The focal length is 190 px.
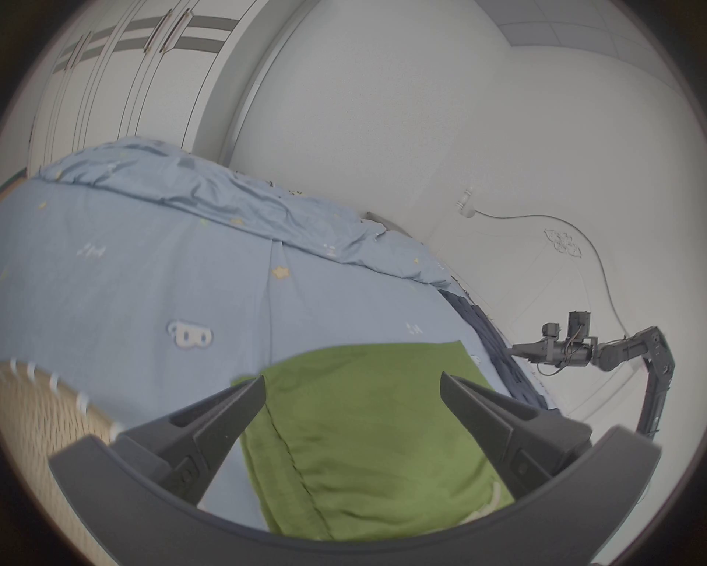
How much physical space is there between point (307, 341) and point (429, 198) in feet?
5.439

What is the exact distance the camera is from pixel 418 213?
1604 millimetres

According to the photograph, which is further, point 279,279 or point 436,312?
point 436,312

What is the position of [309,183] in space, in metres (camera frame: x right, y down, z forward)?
(-0.321, -0.739, 1.304)

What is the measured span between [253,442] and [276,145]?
1.491m

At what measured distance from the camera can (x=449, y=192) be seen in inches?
51.60

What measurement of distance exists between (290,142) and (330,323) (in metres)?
1.349

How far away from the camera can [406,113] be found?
1.145 meters

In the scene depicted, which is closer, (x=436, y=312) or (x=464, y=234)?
(x=436, y=312)

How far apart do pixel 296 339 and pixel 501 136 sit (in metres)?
1.738

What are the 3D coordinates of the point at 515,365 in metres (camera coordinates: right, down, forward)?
(0.601, 0.304, 0.538)

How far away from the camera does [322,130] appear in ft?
3.595

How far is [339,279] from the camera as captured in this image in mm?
420

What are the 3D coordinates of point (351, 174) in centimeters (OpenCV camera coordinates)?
(-1.1, -83.9, 134.9)

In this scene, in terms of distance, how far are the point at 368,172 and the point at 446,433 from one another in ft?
5.236

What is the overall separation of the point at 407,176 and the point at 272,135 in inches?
43.66

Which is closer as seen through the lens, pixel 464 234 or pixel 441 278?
pixel 441 278

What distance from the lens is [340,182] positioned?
1.365m

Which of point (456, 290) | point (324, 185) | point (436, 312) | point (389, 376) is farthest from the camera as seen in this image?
point (324, 185)

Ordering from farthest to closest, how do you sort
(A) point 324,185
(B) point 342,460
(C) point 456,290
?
1. (A) point 324,185
2. (C) point 456,290
3. (B) point 342,460

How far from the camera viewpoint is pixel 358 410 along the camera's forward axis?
18.1 cm

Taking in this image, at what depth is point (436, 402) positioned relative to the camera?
24.6 centimetres

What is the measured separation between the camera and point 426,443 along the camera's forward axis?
0.169m
